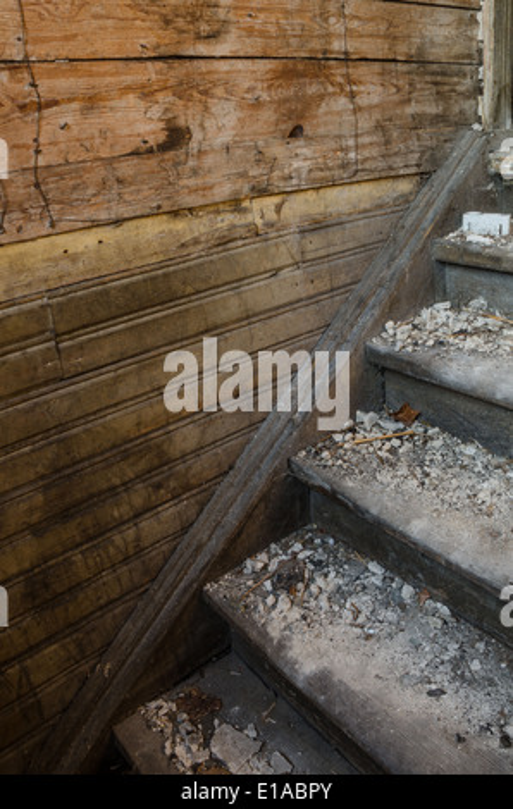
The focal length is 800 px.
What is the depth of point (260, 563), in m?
1.527
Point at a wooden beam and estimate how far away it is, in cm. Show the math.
Pixel: (243, 482)
Opposite edges: (47, 771), (481, 136)
Span in pixels = √((481 - 47)² + (771 - 136)²) = 769 px
Actual span ≈ 145.0 cm
Depth = focal length · actual span / span in pixels = 800 · 145.0 / 769 = 150.8 cm
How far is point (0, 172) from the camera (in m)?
1.146
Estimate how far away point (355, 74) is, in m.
1.496
